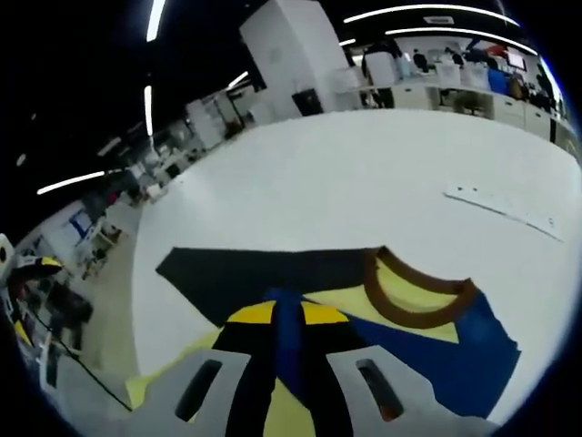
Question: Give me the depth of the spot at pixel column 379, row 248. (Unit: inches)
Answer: 8.6 inches

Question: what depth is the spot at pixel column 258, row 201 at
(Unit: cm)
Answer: 45.3 centimetres

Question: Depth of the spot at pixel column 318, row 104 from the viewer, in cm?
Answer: 227.0 centimetres

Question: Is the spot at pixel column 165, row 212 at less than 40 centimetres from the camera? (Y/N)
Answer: N

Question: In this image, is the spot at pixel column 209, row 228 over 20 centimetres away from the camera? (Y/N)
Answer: Y

